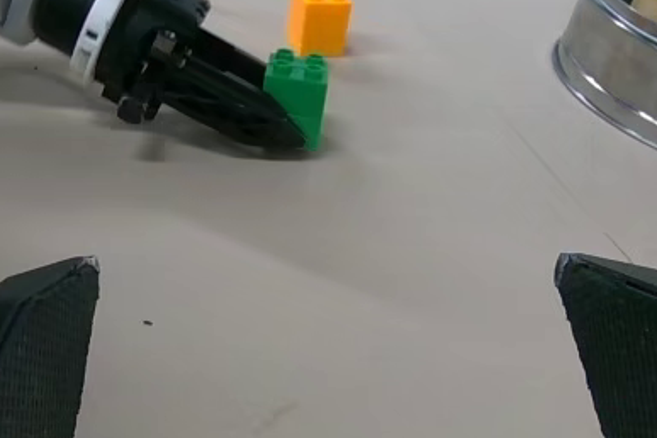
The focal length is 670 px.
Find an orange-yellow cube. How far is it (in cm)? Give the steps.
Position in the image: (320, 9)
Opposite edges: (289, 16), (348, 16)
Size in the image = 348 - 289 = 59 px
Physical size ≈ 3.8 cm
Depth = focal length · physical size / size in the image = 670 · 3.8 / 59 = 43.2 cm
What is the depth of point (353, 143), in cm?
35.1
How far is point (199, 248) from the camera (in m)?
0.276
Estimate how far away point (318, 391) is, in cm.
23.0
